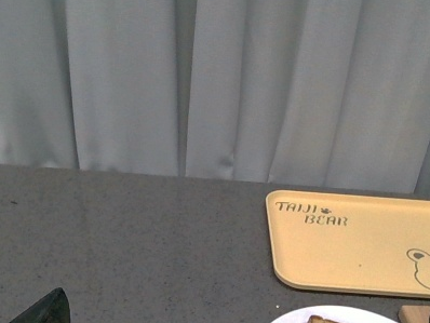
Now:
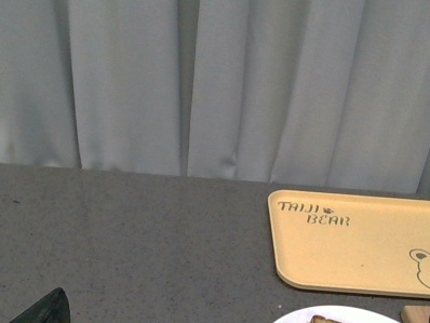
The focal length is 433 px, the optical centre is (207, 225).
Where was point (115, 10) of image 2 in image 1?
[112, 11]
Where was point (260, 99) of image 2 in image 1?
[258, 100]
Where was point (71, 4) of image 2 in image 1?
[69, 5]
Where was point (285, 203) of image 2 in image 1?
[283, 203]
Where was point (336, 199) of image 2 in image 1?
[334, 199]
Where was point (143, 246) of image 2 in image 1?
[141, 247]
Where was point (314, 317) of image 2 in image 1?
[312, 317]
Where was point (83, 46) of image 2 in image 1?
[81, 47]
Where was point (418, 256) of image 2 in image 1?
[416, 256]
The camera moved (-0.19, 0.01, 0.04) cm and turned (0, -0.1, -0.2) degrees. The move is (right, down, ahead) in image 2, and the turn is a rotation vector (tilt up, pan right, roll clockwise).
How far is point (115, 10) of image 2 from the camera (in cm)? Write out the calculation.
In image 1: (112, 11)
Lens distortion: small
With the camera's turn undone = (112, 11) rotated by (0, 0.1, 0.2) degrees = (114, 11)
Disparity in x = 114 − 115 = -1 px, too small to triangulate
Depth ≈ 60.1 cm
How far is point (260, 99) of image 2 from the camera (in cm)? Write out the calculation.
In image 1: (258, 100)
Lens distortion: small
With the camera's turn undone = (258, 100) rotated by (0, 0.1, 0.2) degrees = (259, 100)
Disparity in x = 259 − 260 = -1 px, too small to triangulate
Depth ≈ 67.0 cm
